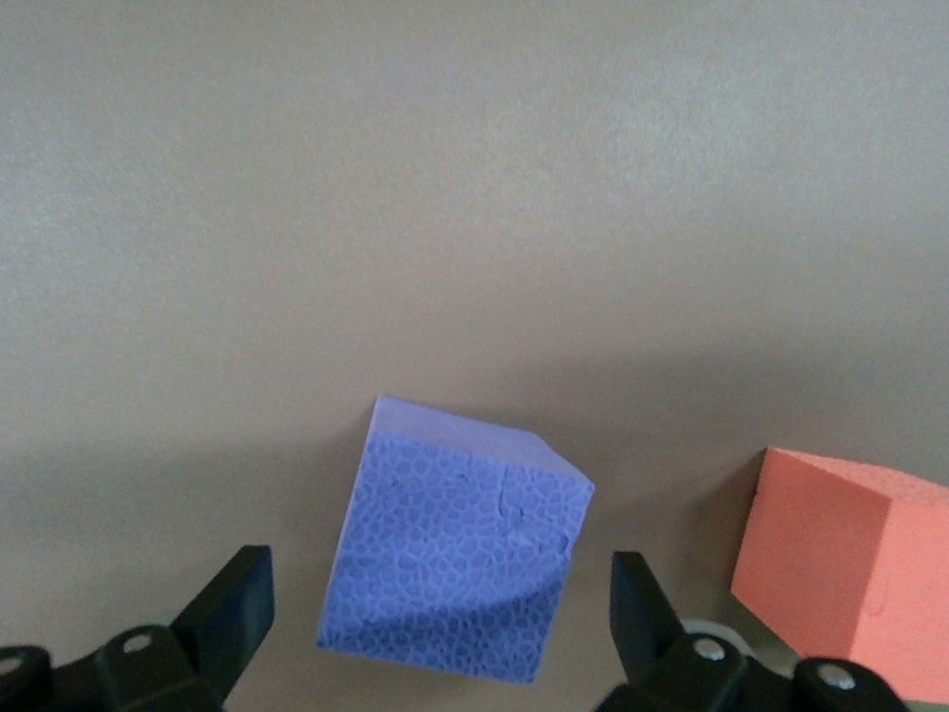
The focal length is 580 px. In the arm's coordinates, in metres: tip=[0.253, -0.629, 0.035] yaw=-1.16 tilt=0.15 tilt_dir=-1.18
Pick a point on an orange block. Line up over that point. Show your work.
Orange block: pixel (838, 570)
Where the gripper would land: (443, 579)
Gap right in the image ≈ 0.123 m
Gap up in the image ≈ -0.006 m
Image right, in the arm's axes = (cos(yaw), sin(yaw)) = (cos(-1.16), sin(-1.16)) = (0.399, -0.917)
Image up, in the arm's axes = (-sin(yaw), cos(yaw)) = (0.917, 0.399)
Move = gap right * image right + gap up * image up = 0.123 * (0.399, -0.917) + (-0.006) * (0.917, 0.399) = (0.044, -0.115) m
Target = tip + move = (0.253, -0.629) + (0.044, -0.115) = (0.297, -0.744) m
Distance to move = sqrt(0.044^2 + (-0.115)^2) = 0.123 m
Lined up before the move (within 0.02 m)? 0.123 >= 0.02, so no
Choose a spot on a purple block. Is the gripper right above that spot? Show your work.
Purple block: pixel (452, 536)
Where the gripper would land: (443, 579)
Gap right in the image ≈ 0.001 m
Gap up in the image ≈ 0.020 m
Image right, in the arm's axes = (cos(yaw), sin(yaw)) = (cos(-1.16), sin(-1.16)) = (0.399, -0.917)
Image up, in the arm's axes = (-sin(yaw), cos(yaw)) = (0.917, 0.399)
Move = gap right * image right + gap up * image up = 0.001 * (0.399, -0.917) + 0.020 * (0.917, 0.399) = (0.019, 0.007) m
Target = tip + move = (0.253, -0.629) + (0.019, 0.007) = (0.272, -0.622) m
Distance to move = sqrt(0.019^2 + 0.007^2) = 0.02025 m
Lined up (within 0.02 m)? 0.02025 >= 0.02, so no
